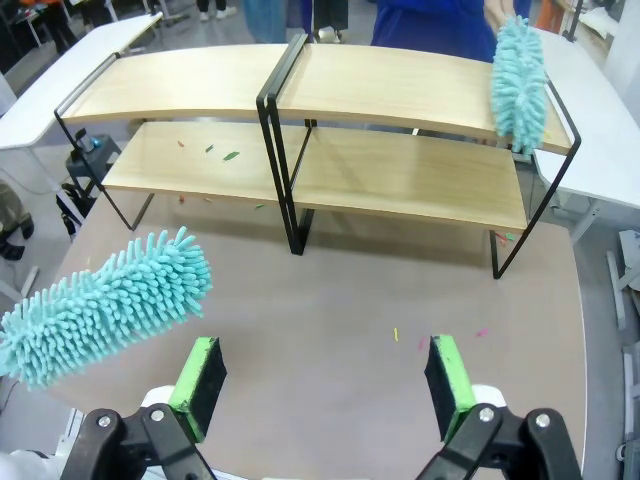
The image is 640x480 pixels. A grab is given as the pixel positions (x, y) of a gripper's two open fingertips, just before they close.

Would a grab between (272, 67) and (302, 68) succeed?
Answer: Yes

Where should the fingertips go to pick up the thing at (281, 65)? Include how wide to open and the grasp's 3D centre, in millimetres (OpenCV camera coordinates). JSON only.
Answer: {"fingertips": [[264, 72], [304, 75]], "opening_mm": 62, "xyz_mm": [-51, -246, 468]}

